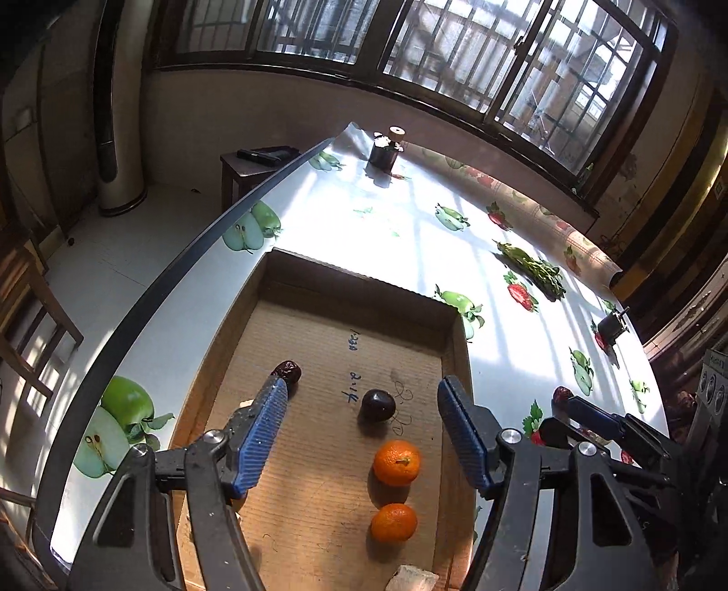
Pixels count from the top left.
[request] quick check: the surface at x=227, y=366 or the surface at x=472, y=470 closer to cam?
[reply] surface at x=472, y=470
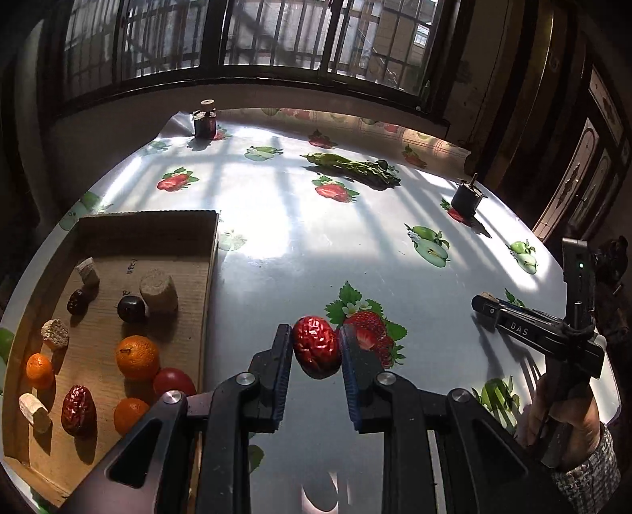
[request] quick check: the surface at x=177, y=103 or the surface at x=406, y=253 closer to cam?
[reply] surface at x=406, y=253
